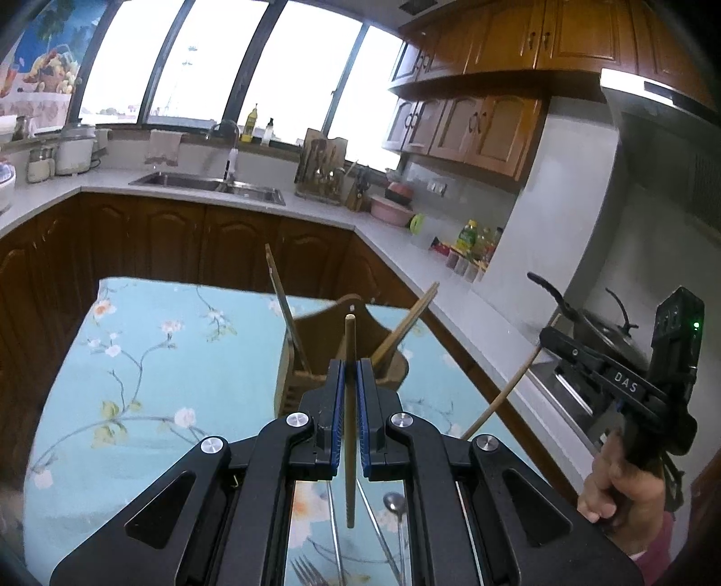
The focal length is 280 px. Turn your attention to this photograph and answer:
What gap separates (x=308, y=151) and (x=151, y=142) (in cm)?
98.9

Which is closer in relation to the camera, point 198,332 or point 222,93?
point 198,332

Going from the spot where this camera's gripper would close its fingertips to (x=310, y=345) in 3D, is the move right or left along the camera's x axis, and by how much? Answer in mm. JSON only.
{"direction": "left", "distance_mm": 46}

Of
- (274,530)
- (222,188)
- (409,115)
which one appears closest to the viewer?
(274,530)

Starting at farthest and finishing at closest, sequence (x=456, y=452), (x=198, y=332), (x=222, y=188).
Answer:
(x=222, y=188) > (x=198, y=332) > (x=456, y=452)

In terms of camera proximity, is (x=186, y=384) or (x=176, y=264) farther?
(x=176, y=264)

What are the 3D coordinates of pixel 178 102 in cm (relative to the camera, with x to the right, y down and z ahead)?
(-111.0, -127.2, 123.8)

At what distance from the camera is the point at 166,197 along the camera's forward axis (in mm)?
964

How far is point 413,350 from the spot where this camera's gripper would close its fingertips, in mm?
507

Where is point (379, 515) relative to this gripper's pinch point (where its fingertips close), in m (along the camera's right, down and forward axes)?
(0.039, 0.230, 0.128)

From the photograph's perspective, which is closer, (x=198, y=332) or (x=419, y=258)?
(x=198, y=332)

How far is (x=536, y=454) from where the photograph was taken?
391 millimetres

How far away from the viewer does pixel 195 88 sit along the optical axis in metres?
1.235

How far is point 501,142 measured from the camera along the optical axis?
83.8cm

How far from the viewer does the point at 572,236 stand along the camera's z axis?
0.638 meters

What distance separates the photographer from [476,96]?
0.934 m

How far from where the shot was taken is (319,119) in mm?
1633

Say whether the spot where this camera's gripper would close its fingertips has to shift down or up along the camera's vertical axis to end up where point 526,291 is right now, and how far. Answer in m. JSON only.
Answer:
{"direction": "up", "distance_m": 0.048}

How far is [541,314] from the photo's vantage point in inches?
28.70

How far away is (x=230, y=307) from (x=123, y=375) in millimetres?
267

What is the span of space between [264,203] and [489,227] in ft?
3.547

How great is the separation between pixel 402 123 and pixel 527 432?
1751mm

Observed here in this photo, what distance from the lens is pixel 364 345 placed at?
1.183 ft

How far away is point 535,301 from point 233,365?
871mm

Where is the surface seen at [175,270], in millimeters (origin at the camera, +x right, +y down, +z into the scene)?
(-824, -121, 1156)

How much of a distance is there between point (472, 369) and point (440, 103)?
1343 mm

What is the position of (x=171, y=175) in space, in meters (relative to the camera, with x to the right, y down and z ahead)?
(-1.034, -0.712, 1.291)
